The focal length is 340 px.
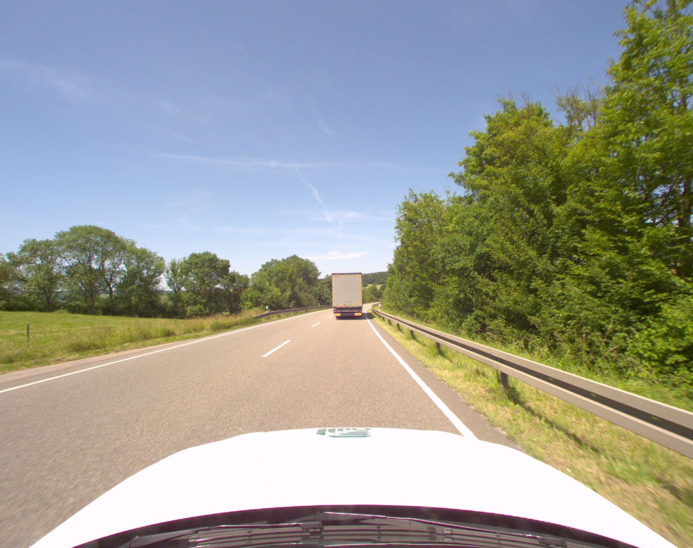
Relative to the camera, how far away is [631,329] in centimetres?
716

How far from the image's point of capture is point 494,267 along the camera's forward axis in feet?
46.3

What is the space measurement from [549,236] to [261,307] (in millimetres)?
35130

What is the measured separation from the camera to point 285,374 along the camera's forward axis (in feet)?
23.2

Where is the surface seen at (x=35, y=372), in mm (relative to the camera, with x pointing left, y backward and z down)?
(7142, -7400, 2242)

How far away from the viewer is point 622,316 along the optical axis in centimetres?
705

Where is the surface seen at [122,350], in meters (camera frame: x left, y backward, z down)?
(7.57, -11.00, 2.57)

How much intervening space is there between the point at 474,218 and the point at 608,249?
7.10m

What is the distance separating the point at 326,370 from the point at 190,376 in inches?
113

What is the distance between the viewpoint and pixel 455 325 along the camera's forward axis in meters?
14.3

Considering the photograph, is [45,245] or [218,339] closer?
[218,339]

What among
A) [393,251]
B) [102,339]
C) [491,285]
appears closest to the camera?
[491,285]

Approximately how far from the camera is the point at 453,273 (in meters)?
15.6

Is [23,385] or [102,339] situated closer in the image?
[23,385]

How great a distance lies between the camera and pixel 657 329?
247 inches

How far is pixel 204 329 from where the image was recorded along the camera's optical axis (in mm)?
20412

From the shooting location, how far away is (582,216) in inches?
346

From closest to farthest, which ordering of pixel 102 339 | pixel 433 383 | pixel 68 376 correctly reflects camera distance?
pixel 433 383 < pixel 68 376 < pixel 102 339

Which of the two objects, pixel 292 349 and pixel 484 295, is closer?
pixel 292 349

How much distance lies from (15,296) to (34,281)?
1269 centimetres

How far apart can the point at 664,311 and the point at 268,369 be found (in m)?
7.90

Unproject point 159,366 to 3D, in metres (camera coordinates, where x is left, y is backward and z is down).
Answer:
(4.64, -8.05, 2.28)

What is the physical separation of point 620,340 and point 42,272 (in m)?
95.2
